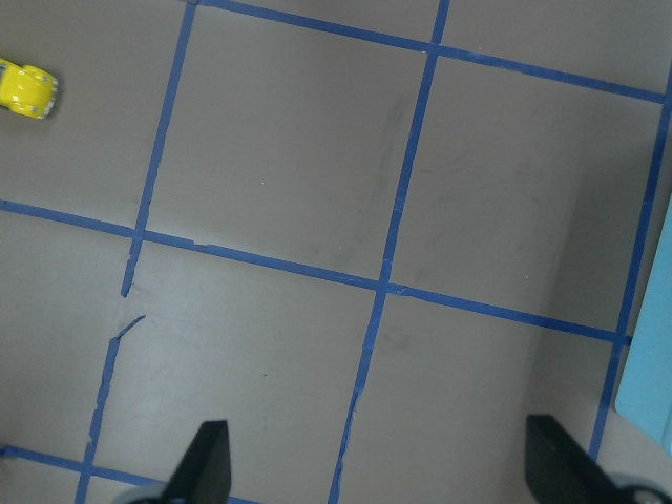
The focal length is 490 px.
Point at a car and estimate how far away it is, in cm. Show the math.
Position in the image: (28, 88)
Opposite edges: (19, 113), (31, 66)
Size in the image = sqrt((31 - 19)^2 + (113 - 66)^2) = 49 px
Real size: about 4.7 cm
Distance from the camera = focal length * real size / size in the image = 490 * 4.7 / 49 = 47.0 cm
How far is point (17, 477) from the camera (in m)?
0.49
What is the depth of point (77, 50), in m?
0.49
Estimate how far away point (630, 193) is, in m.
0.48
